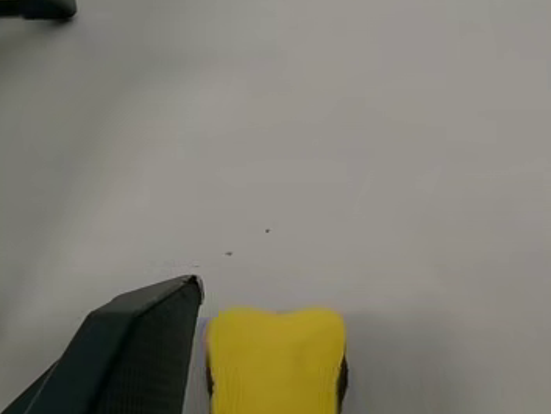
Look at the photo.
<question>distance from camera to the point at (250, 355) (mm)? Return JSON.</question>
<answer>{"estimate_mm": 153}</answer>
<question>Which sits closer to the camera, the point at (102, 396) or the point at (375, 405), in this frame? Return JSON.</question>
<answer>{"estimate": "point at (102, 396)"}</answer>
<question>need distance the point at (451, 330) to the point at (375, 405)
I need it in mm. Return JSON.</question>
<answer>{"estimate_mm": 32}</answer>
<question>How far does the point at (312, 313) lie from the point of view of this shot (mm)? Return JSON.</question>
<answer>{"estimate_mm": 160}</answer>
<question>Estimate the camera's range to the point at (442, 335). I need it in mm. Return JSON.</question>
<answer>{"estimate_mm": 172}</answer>
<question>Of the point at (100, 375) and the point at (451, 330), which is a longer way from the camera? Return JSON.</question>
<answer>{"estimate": "point at (451, 330)"}</answer>
